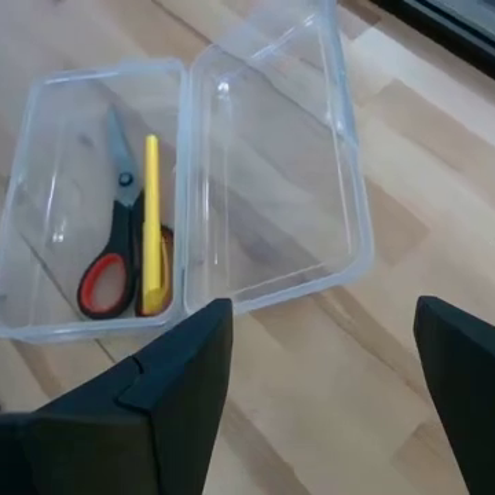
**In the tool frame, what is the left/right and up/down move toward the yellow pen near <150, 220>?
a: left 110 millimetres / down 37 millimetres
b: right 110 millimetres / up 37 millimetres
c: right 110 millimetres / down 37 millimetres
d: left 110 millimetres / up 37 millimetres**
a

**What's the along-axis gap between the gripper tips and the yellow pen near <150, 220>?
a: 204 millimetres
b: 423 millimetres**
a

